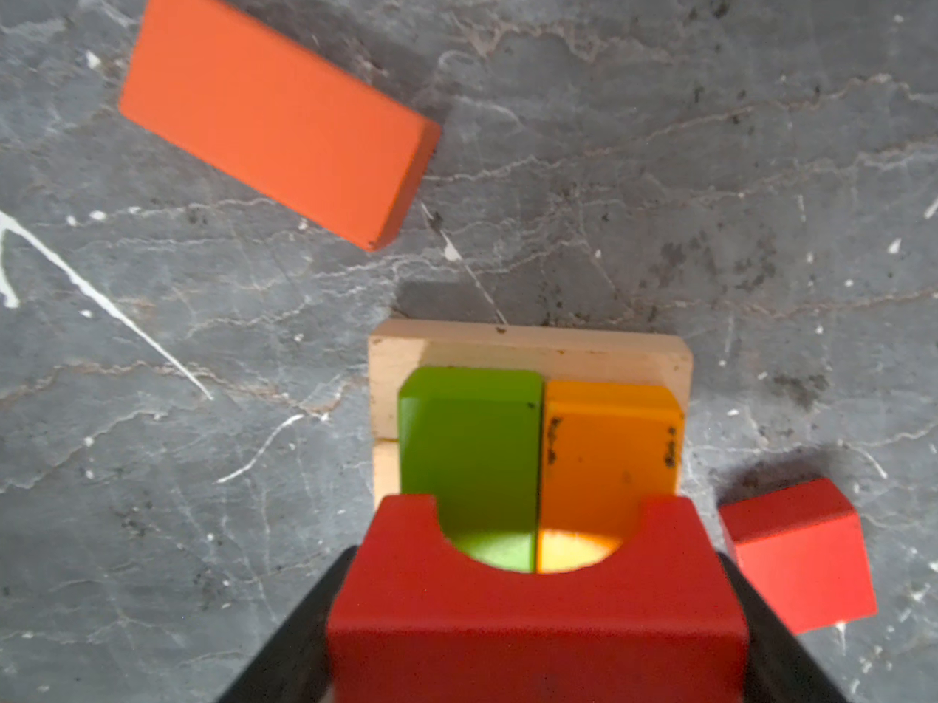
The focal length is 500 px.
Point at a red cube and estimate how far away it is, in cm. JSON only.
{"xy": [794, 530], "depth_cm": 12.1}
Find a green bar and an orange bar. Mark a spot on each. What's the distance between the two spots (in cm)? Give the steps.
Green bar: at (469, 413), depth ≈ 10.0 cm
Orange bar: at (227, 90), depth ≈ 10.4 cm
Gap across the image ≈ 8.1 cm
Depth gap = 10.4 - 10.0 = 0.4 cm
Distance = sqrt(gap across the image^2 + depth gap^2) = sqrt(8.1^2 + 0.4^2) = 8.1 cm
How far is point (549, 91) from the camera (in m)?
0.12
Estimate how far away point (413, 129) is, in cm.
10.4
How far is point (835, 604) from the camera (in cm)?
12.4
